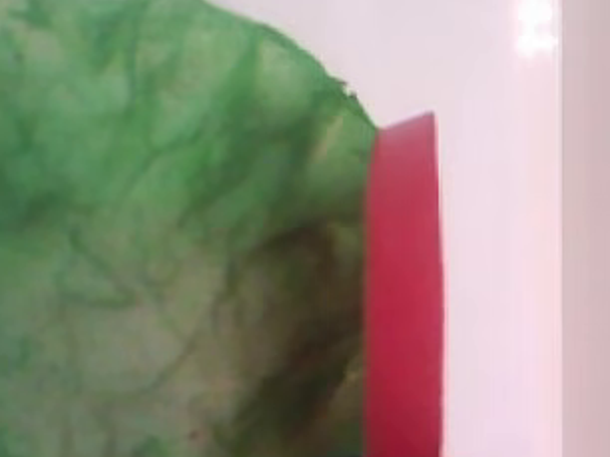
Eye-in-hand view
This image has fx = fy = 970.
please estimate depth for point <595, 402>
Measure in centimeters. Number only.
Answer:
24.5
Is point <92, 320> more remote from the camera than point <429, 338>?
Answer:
Yes
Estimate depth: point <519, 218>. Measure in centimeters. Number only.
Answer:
22.8
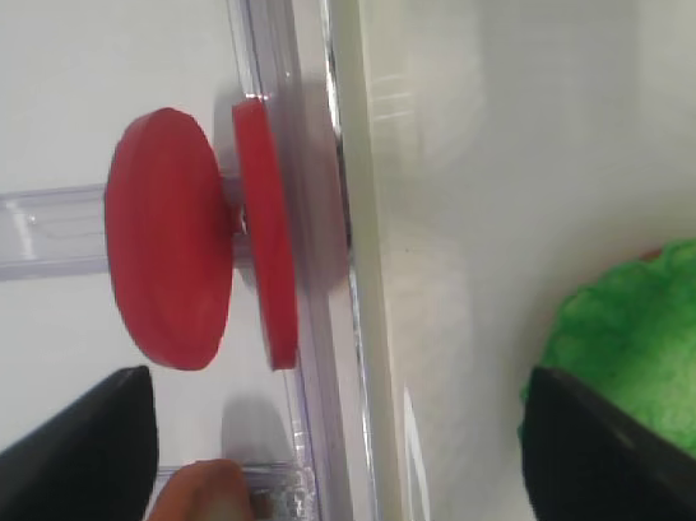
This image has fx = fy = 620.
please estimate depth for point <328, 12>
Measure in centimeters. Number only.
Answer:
21.4
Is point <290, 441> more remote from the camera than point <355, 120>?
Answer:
Yes
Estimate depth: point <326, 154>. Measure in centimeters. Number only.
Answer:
22.9
